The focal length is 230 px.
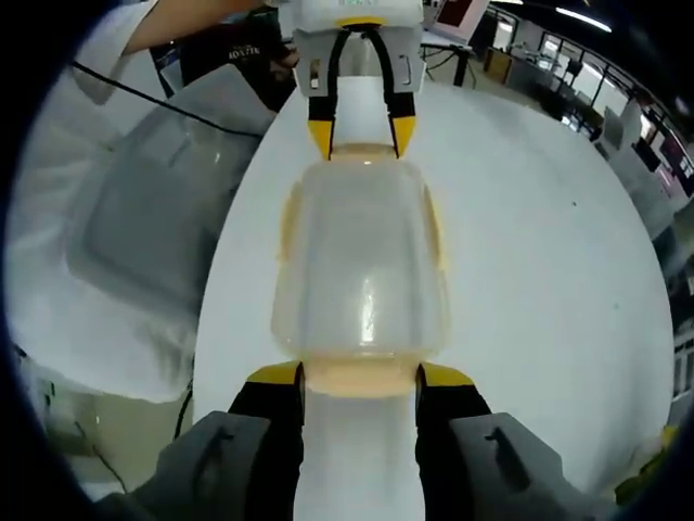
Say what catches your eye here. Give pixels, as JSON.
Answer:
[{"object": "seat", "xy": [141, 217]}]

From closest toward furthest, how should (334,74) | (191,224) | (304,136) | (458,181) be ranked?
(334,74)
(191,224)
(458,181)
(304,136)

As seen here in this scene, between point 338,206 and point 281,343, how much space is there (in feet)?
0.447

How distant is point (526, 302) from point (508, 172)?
0.762 ft

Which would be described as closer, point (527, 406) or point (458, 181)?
point (527, 406)

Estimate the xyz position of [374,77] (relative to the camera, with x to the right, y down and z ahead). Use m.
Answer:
(0.055, -0.549, 0.509)

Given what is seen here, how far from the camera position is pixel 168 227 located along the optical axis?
7.86 inches

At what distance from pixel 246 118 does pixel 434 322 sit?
17.87 inches

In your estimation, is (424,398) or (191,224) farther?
(191,224)

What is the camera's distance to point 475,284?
0.216m

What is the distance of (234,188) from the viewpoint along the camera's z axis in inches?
12.64

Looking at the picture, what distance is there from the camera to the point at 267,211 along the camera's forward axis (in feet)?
0.871

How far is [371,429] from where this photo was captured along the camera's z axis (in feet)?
0.518

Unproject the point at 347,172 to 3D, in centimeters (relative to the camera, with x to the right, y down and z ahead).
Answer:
(-0.9, -9.4, 22.1)

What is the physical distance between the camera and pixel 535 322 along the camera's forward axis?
0.192m

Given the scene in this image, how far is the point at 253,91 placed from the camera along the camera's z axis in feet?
1.098

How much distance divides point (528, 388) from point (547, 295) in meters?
0.113

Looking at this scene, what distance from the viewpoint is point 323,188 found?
0.214 metres
